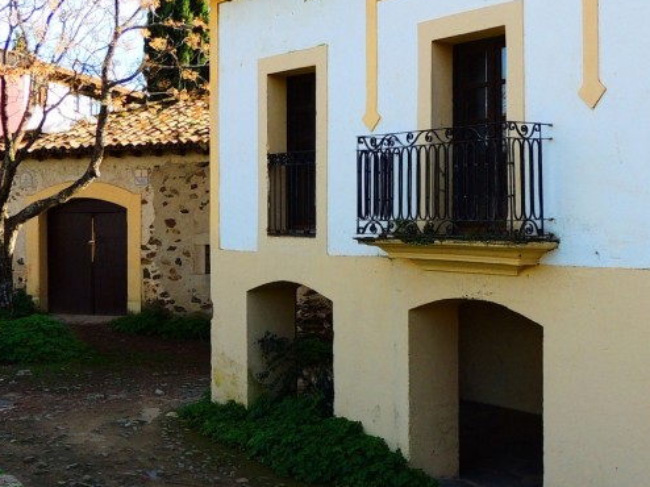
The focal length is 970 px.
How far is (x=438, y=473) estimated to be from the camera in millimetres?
9112

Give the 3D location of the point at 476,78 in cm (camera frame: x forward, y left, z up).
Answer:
(861, -137, 149)

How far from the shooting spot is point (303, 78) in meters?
10.8

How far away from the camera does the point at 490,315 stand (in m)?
12.3

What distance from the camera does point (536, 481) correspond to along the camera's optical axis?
29.3 ft

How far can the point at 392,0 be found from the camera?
8945 millimetres

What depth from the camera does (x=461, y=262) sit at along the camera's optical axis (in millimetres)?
7987

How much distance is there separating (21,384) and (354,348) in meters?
6.17

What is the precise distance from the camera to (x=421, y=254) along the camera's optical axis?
818 cm

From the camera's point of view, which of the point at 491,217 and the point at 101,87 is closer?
the point at 491,217

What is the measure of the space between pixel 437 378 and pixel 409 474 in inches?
35.9

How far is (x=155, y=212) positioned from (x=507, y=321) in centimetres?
832

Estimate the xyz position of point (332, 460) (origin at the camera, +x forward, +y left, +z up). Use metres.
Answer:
(9.20, -0.08, -2.03)

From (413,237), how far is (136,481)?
3.51 meters

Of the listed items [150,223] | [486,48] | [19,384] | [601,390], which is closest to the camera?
[601,390]

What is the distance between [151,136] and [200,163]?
124cm

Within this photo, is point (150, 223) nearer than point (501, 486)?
No

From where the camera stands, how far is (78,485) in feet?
29.5

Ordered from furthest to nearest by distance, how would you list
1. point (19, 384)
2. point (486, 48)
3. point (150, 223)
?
point (150, 223), point (19, 384), point (486, 48)

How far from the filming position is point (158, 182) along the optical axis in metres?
18.1

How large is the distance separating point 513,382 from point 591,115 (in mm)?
5573

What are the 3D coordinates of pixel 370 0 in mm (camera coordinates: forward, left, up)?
(9212, -439, 2331)

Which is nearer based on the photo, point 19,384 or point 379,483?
point 379,483
